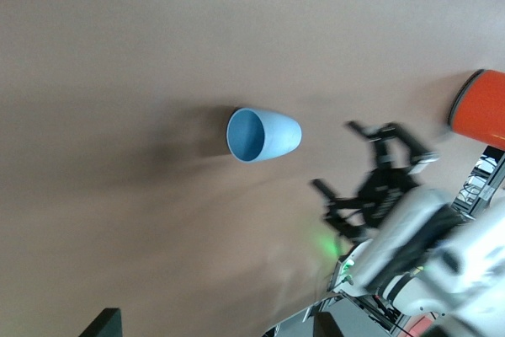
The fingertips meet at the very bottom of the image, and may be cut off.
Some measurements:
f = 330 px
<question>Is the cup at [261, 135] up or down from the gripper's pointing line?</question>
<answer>up</answer>
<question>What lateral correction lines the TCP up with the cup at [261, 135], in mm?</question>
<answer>44 mm to the right</answer>
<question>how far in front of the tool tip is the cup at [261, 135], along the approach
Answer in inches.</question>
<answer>13 in</answer>
